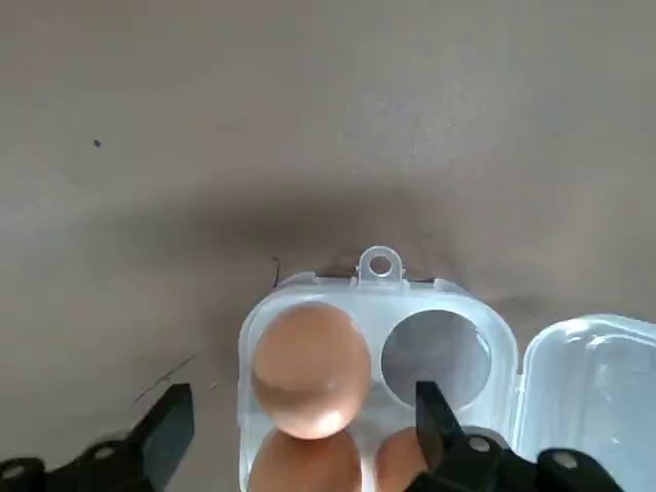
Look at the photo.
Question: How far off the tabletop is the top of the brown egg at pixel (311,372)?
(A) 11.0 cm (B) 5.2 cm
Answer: B

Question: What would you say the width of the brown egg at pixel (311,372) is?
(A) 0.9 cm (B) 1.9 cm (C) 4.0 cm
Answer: C

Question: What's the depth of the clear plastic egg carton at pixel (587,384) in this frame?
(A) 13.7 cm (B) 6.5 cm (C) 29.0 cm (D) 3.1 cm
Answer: A

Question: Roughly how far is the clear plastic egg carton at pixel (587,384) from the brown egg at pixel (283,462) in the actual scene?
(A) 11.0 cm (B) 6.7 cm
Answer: A

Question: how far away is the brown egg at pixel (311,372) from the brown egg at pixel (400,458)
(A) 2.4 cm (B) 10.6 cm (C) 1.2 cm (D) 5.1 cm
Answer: D

